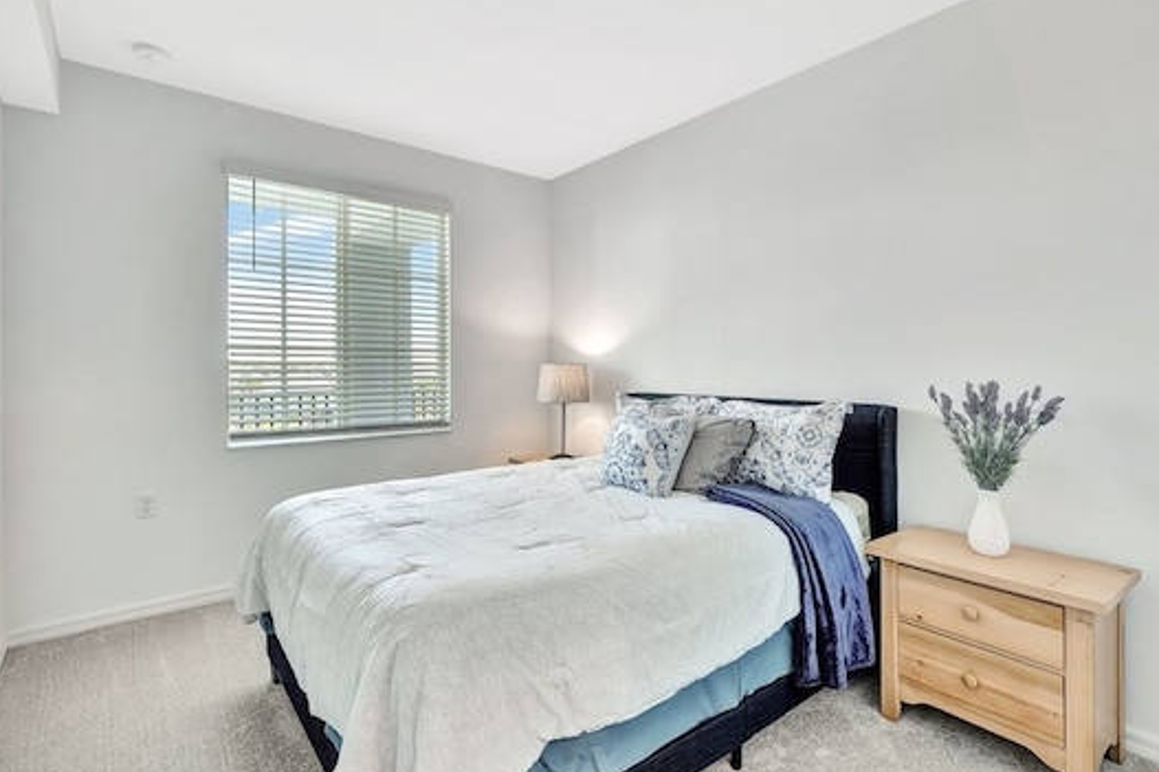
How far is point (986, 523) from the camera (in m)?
2.102
